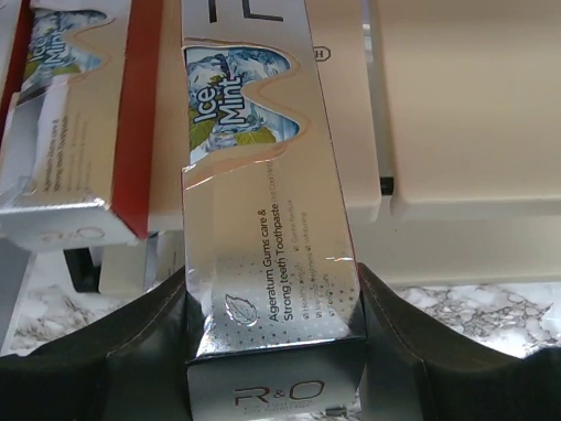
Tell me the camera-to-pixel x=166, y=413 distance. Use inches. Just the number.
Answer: 4.0
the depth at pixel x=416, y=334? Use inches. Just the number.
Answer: 3.2
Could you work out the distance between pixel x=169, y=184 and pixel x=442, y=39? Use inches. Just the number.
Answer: 6.5
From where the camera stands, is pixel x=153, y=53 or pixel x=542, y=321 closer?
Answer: pixel x=153, y=53
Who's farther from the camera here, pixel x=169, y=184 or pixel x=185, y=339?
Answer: pixel x=169, y=184
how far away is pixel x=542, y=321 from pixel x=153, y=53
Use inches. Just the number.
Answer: 15.9
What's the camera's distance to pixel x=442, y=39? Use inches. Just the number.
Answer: 9.1
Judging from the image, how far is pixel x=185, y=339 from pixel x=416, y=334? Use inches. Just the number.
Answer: 2.4
